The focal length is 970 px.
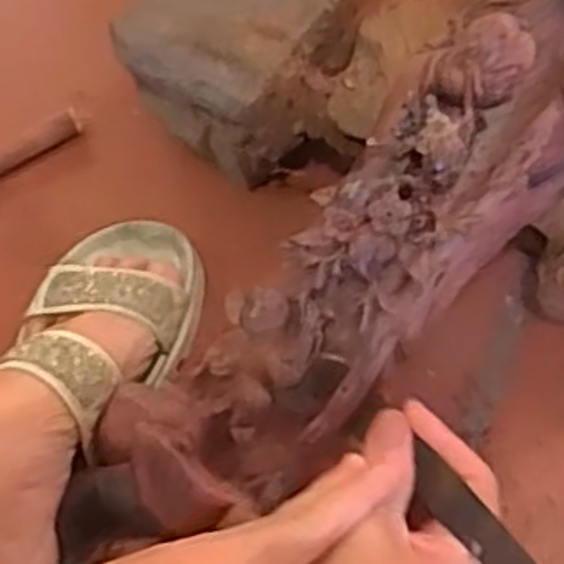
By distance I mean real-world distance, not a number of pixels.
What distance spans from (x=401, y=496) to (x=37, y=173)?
0.340 metres

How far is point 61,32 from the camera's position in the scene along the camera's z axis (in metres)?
0.649

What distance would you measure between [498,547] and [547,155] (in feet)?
0.554

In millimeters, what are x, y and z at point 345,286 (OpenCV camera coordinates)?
(29, 2, 441)

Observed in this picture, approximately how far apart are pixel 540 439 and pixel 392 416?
16.4cm

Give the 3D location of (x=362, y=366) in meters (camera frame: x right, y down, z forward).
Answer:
(0.034, 0.036, 0.406)

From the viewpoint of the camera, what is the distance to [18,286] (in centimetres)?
61.2

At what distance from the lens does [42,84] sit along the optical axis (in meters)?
0.631

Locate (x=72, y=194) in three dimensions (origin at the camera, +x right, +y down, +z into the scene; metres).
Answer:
(-0.132, -0.056, 0.615)

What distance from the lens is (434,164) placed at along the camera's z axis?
0.401 m

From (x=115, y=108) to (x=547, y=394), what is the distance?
1.046 ft

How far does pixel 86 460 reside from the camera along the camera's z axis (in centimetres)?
48.4

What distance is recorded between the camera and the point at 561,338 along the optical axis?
0.548m

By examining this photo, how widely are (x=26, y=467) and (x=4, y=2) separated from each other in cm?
35.9

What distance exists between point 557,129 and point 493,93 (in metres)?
0.034

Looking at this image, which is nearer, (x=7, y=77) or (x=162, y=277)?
(x=162, y=277)

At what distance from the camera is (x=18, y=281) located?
612 millimetres

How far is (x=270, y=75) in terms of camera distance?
0.517 meters

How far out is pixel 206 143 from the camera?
570 millimetres
